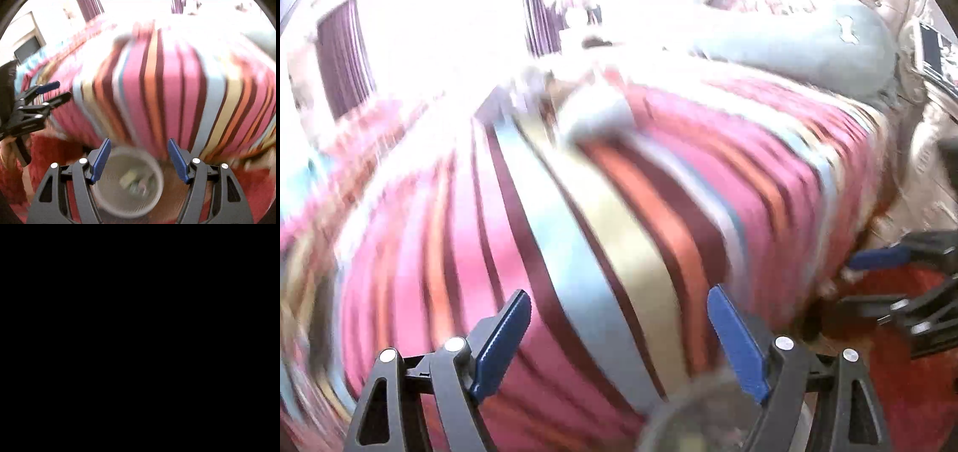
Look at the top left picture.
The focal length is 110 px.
What depth would a depth sensor at the camera report for pixel (106,142) (inches)? No need to be exact. Reply in plain English. -> Around 4 in.
If you stretched a string from pixel (179,68) straight to the striped bedspread at (172,96), how long would it be (inches)? No need to be exact. Reply in plain English. -> My estimate is 2 in.
Report the depth value at pixel (131,52). I need it in inches. No need to be exact. Reply in plain English. -> 7 in from the camera.
I need the depth offset of the striped bedspread at (172,96) relative to pixel (179,68), please. I need it in inches. No need to be exact. Reply in plain English. -> Roughly 1 in farther from the camera.
How far away from the viewer does pixel (126,40) sit (inches)? No need to be exact. Reply in plain English. -> I'd estimate 9 in.
Distance from camera to pixel (66,106) minus distance to pixel (220,55): what is it (inches)? No need to be exact. Reply in plain English. -> 5 in.
Give me the direct distance from pixel (66,106) to pixel (126,40). I need it in inches. No need to be exact. Reply in plain English. -> I'd say 10 in.
Can you tell how far pixel (148,97) is from the camera (inches)? No need to be exact. Reply in plain English. -> Its depth is about 7 in.
